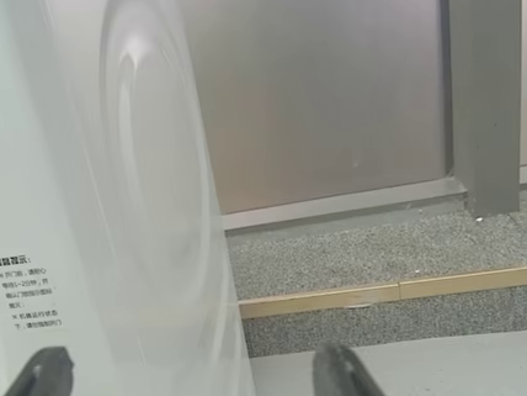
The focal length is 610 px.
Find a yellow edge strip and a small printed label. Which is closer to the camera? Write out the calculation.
Yellow edge strip: pixel (347, 300), depth ≈ 103.3 cm
Small printed label: pixel (25, 279), depth ≈ 35.3 cm
Compare the depths: 35.3 < 103.3
Answer: small printed label
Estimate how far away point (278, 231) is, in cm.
131.8
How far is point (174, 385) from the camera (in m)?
0.489
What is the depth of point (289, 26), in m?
1.157
